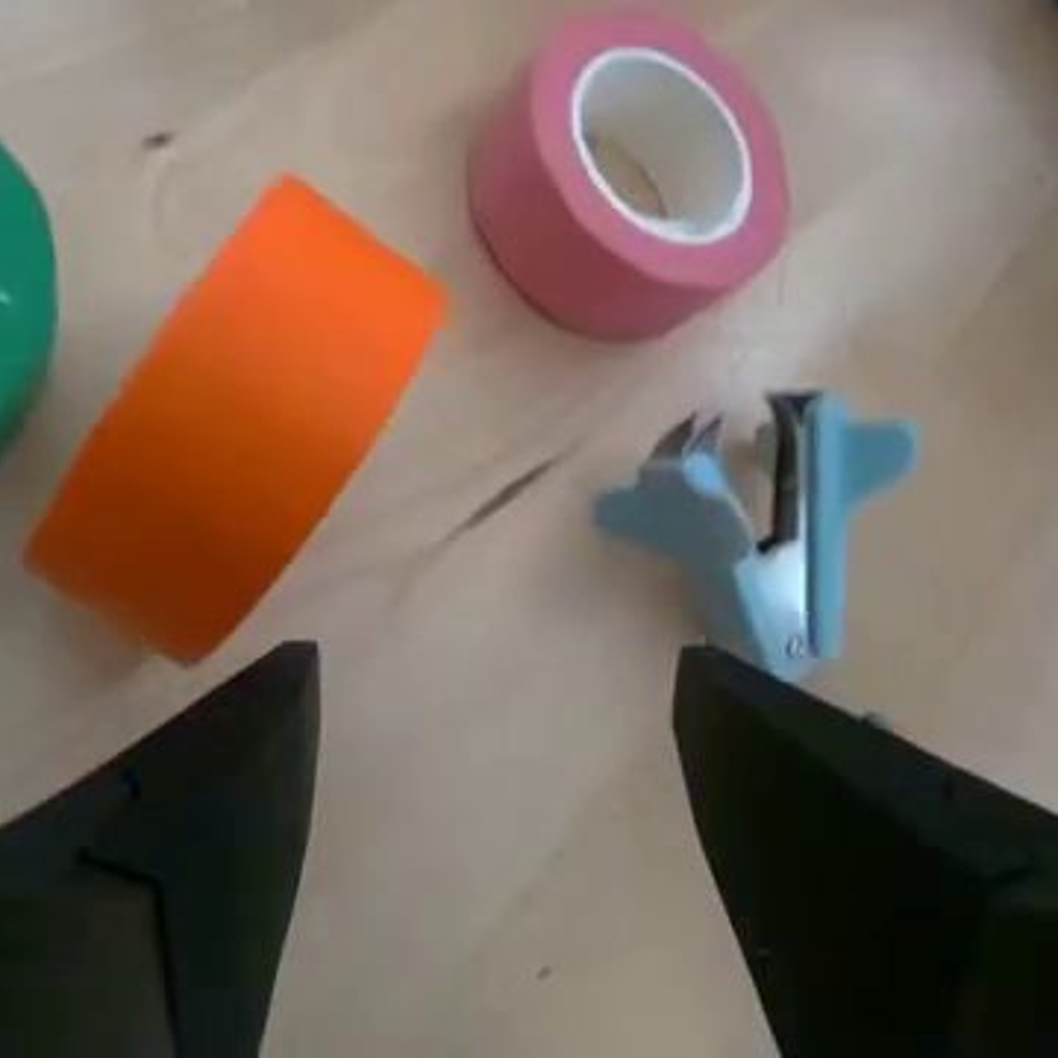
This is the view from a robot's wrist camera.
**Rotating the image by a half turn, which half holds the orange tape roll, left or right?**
right

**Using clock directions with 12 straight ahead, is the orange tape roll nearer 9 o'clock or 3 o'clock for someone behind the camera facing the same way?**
9 o'clock

